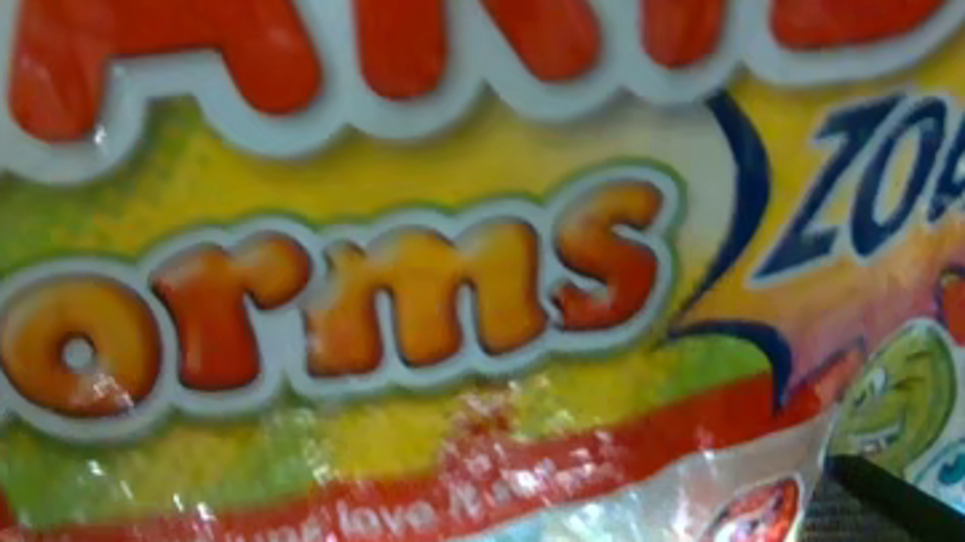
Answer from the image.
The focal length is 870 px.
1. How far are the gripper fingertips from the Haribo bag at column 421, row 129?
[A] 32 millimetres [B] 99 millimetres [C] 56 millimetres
[C] 56 millimetres
